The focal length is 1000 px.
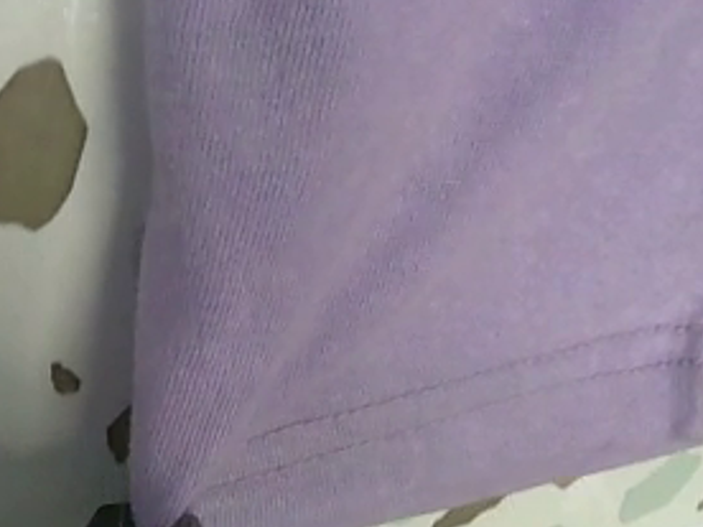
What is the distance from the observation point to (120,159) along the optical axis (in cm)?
11.6

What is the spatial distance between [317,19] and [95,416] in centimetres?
6.1

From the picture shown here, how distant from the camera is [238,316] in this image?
0.433ft

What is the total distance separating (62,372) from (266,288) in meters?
0.03

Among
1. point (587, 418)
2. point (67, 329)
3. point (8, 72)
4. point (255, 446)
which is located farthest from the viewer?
point (587, 418)

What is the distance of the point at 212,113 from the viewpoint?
118 mm

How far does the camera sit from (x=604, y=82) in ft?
0.50

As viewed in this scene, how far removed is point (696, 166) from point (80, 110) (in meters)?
0.10

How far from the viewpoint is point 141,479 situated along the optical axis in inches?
5.23

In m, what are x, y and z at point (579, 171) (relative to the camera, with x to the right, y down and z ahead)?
(0.034, -0.013, 0.158)

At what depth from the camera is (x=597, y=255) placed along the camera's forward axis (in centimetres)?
16.9

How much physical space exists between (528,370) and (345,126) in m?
0.07

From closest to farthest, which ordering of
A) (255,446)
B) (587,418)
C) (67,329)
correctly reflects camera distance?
(67,329)
(255,446)
(587,418)

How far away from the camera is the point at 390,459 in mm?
167

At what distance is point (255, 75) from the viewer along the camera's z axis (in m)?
0.12

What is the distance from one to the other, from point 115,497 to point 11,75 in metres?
0.07

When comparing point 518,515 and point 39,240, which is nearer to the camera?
point 39,240

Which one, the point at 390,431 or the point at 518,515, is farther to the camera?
the point at 518,515

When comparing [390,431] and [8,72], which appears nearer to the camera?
[8,72]

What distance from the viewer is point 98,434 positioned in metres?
0.14

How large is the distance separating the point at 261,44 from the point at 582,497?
127 mm

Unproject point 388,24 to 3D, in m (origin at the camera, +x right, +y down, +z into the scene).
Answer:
(0.004, -0.029, 0.126)

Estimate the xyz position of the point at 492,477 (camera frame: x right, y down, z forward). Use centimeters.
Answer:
(2.5, 3.9, 18.3)
